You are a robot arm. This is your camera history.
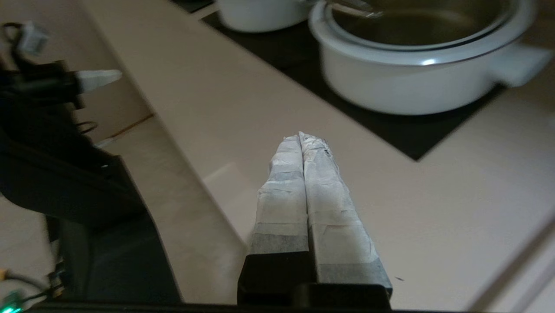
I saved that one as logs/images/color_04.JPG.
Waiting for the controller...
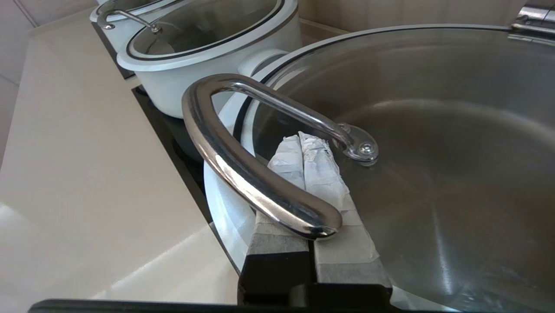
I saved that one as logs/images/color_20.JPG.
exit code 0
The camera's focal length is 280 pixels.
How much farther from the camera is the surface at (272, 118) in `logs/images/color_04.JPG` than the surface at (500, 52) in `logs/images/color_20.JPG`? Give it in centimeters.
25.6 cm
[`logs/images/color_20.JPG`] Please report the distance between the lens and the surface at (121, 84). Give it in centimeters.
roughly 67.6 cm
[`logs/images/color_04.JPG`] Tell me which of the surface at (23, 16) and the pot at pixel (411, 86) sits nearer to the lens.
the pot at pixel (411, 86)
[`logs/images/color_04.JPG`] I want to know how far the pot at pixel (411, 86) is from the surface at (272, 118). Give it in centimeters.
roughly 23.9 cm
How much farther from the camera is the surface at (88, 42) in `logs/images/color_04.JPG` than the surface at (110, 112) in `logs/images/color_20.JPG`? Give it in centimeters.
92.0 cm
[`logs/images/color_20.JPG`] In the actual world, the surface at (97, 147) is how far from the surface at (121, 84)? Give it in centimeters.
roughly 24.9 cm
